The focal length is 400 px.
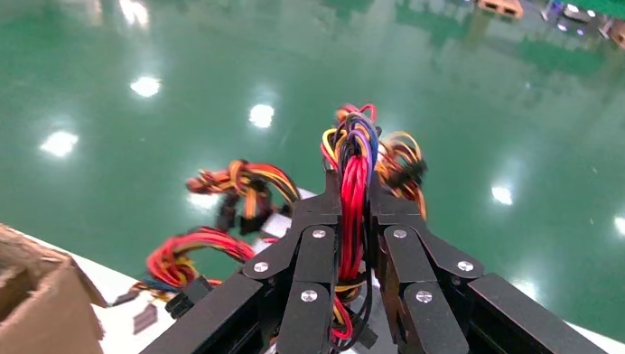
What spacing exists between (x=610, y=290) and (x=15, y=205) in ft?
8.191

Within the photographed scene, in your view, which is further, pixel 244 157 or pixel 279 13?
pixel 279 13

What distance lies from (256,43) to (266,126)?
0.950 metres

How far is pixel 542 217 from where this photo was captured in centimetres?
194.5

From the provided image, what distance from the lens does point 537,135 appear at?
251.3 cm

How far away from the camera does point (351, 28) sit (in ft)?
10.676

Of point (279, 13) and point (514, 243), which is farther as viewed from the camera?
point (279, 13)

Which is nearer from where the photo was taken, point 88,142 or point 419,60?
point 88,142

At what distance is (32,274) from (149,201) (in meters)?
1.322

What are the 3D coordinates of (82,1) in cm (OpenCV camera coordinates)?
(-165.5, -126.8, 288.1)

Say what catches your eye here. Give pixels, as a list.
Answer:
- red wires [355,191]

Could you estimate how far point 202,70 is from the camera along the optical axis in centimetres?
244.1

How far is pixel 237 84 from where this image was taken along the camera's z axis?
2.385 metres

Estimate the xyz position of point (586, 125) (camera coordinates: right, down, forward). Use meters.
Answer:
(1.981, -0.375, 2.753)

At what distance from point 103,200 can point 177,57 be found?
1.221 m

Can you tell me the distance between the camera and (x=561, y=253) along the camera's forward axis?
1.787 m

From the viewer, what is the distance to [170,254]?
34.8 centimetres

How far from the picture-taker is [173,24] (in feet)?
9.277
